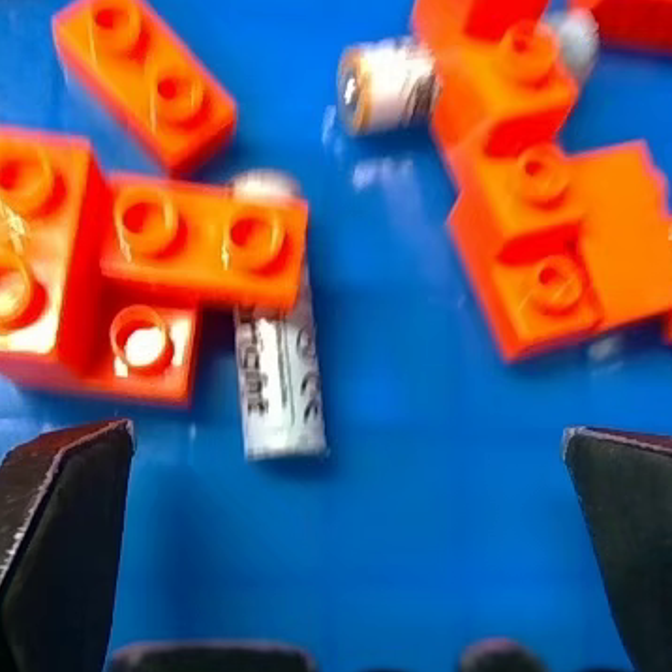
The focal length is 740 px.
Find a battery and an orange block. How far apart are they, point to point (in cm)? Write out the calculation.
Battery: at (280, 383), depth ≈ 11.4 cm
Orange block: at (201, 239), depth ≈ 10.9 cm
Offset in the image plane ≈ 2.4 cm
Depth offset = 11.4 - 10.9 = 0.5 cm
Total distance = sqrt(offset in the image plane^2 + depth offset^2) = sqrt(2.4^2 + 0.5^2) = 2.5 cm
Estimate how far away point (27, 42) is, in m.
0.127
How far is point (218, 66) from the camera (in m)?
0.134
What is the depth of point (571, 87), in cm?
11.6
